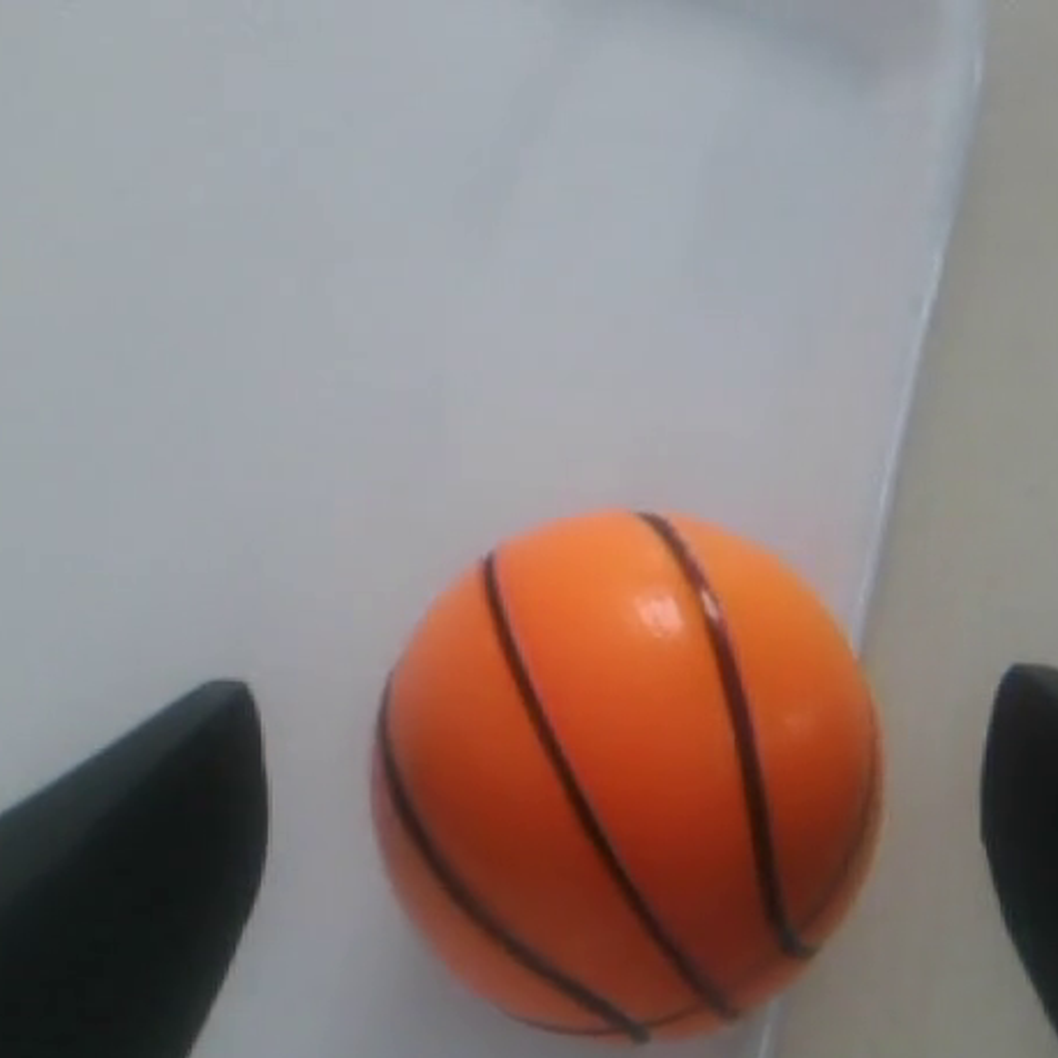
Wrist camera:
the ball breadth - 5 centimetres
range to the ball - 11 centimetres
